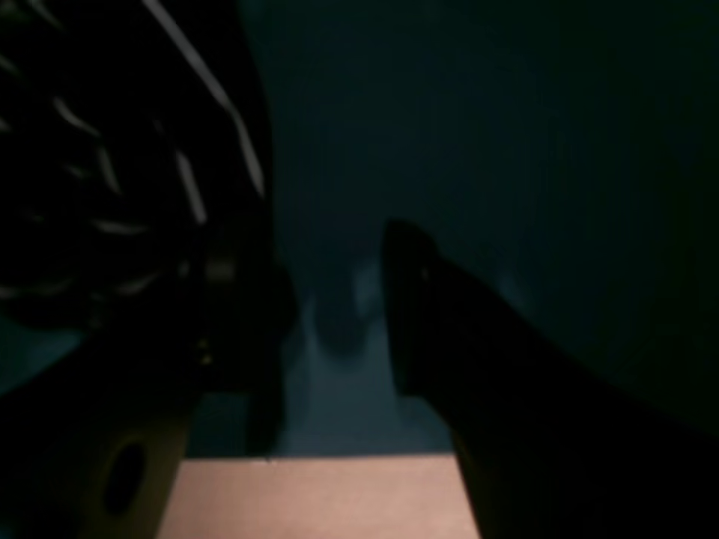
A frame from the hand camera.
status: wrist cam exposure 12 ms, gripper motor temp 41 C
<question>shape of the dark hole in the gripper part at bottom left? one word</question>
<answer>oval</answer>
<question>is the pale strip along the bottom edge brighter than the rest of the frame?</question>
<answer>yes, clearly brighter</answer>
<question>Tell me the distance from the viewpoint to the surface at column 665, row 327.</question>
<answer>0.129 m</answer>
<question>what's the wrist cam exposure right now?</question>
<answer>12 ms</answer>
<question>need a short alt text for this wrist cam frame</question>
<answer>Dark gripper fingers over a dim teal surface</answer>
